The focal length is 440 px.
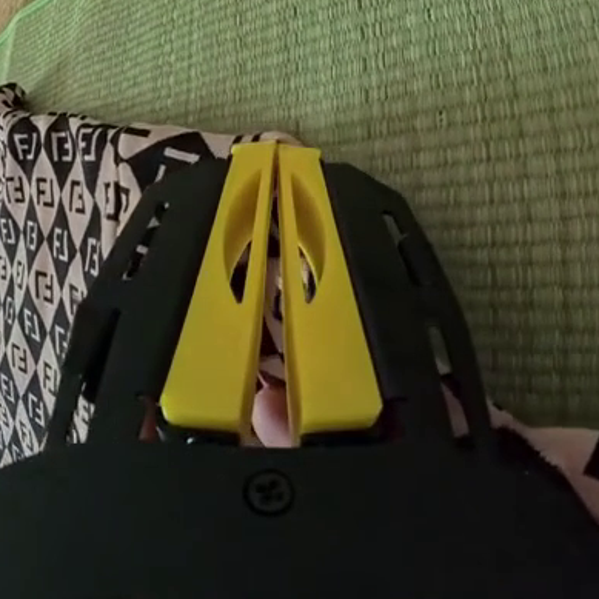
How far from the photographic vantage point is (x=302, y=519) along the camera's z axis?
0.176 feet

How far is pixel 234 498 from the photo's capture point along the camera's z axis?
0.055m

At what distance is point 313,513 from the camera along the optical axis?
0.178 ft

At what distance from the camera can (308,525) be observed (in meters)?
0.053

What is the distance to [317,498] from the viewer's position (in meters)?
0.055

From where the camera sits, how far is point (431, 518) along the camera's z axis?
0.177ft

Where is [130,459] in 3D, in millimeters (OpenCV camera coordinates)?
(-22, 22, 56)

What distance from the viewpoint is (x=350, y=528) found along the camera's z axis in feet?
0.175

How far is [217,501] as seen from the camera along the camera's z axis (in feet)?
0.178

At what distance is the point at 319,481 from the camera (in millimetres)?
57
